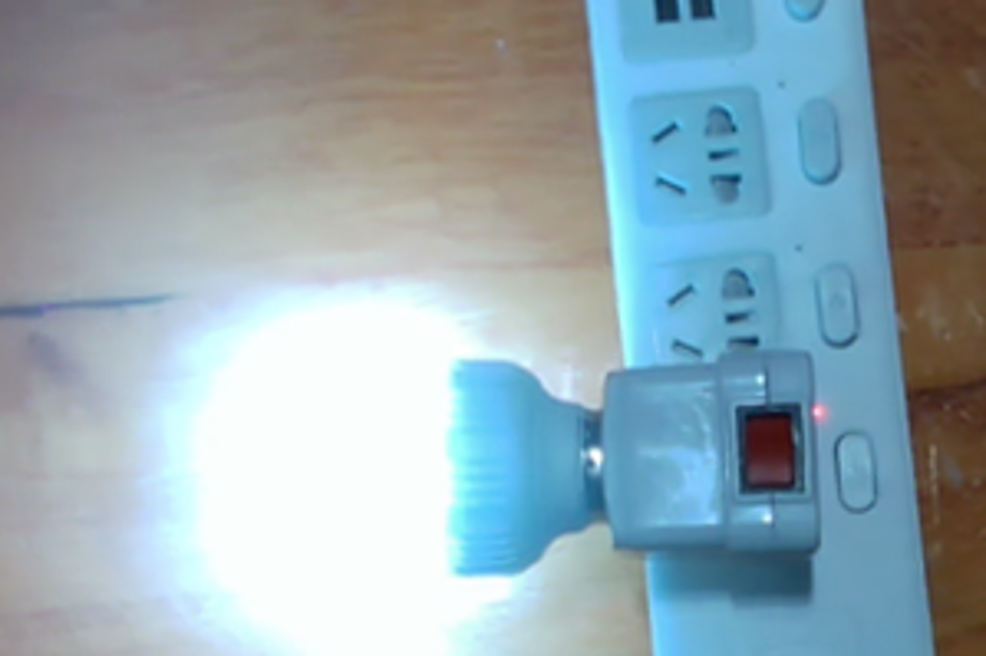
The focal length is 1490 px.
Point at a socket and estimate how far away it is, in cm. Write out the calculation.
Pixel: (700, 179)
Opposite edges: (694, 92), (706, 220)
Size in pixels = sqrt((706 - 694)**2 + (220 - 92)**2) = 129 px
Actual size ~ 3.3 cm
Depth = focal length * actual size / size in pixels = 1490 * 3.3 / 129 = 38.1 cm
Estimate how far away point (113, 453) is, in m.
0.407
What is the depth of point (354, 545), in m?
0.405
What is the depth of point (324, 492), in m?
0.406
